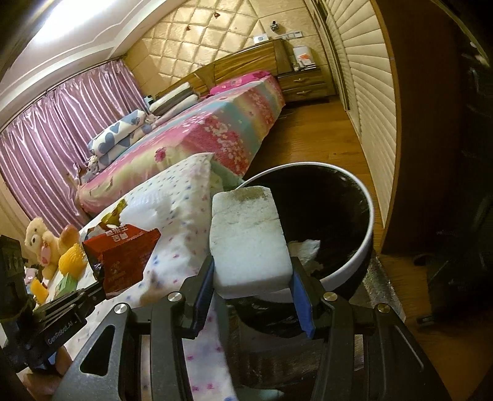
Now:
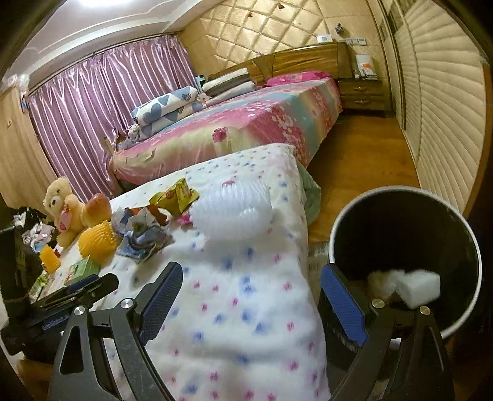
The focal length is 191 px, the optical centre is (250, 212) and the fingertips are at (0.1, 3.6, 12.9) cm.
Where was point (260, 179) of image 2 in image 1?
[174, 187]
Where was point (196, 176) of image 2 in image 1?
[136, 196]
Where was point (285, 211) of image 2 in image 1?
[184, 207]
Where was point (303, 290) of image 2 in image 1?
[186, 257]
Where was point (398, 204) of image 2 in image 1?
[296, 178]
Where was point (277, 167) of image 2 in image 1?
[187, 175]
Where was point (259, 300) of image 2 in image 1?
[159, 268]
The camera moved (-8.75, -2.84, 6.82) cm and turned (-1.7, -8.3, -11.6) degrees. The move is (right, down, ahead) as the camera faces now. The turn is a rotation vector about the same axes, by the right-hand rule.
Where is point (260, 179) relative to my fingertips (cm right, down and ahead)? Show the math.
In image 1: (174, 187)
Lens distortion: too large to triangulate
Estimated depth ~ 25.6 cm
Right of the camera = (x - centre x) * depth / focal length = (260 - 250) * 25.6 / 191 = 1.3 cm
Down from the camera = (y - centre y) * depth / focal length = (179 - 212) * 25.6 / 191 = -4.4 cm
From the fingertips = (right, down, depth) - fingertips = (1.3, -4.4, 25.6) - (0.1, 3.6, 12.9) = (1.2, -8.0, 12.7) cm
Would the fingertips close on that exact spot? no
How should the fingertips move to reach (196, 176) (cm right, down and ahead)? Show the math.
In image 1: (136, 196)
Lens distortion: too large to triangulate
Estimated depth ~ 34.1 cm
Right of the camera ~ -10.1 cm
Down from the camera ~ -6.6 cm
From the fingertips = (right, down, depth) - fingertips = (-10.1, -6.6, 34.1) - (0.1, 3.6, 12.9) = (-10.2, -10.2, 21.2) cm
Would the fingertips close on that exact spot? no
